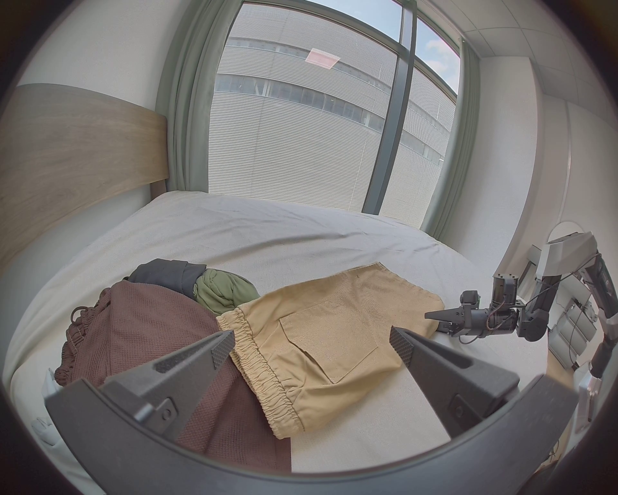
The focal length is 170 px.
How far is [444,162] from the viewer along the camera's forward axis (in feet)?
4.271

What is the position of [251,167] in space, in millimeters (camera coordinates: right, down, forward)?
(-405, -564, 1060)

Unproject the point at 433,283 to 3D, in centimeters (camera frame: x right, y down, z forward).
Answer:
(42.8, 12.2, 48.6)

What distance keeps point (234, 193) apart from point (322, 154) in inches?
28.41

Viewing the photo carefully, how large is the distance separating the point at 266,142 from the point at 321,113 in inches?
18.29

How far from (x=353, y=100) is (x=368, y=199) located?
865 mm

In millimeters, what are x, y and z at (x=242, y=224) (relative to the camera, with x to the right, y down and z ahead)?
(-252, -89, 598)

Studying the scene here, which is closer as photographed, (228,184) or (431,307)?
(431,307)

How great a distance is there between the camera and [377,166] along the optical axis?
4.353 ft

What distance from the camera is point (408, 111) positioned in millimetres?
1060

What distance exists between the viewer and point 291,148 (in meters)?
1.091

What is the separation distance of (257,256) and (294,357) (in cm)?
29.9

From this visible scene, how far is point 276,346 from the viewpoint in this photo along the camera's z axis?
0.620ft

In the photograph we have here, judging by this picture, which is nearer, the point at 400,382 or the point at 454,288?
the point at 400,382

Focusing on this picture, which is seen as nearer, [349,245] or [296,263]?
[296,263]

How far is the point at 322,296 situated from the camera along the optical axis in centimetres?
31.4

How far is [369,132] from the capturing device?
1.190 meters

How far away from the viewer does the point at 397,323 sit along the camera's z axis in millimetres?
272

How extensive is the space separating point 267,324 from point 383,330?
19.6 centimetres

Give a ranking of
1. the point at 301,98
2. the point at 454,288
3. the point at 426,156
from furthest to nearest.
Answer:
the point at 426,156, the point at 301,98, the point at 454,288

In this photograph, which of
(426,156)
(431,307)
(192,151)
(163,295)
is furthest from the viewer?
(426,156)

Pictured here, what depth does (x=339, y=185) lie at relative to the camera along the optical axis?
1341 mm

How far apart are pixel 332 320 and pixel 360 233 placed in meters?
0.604
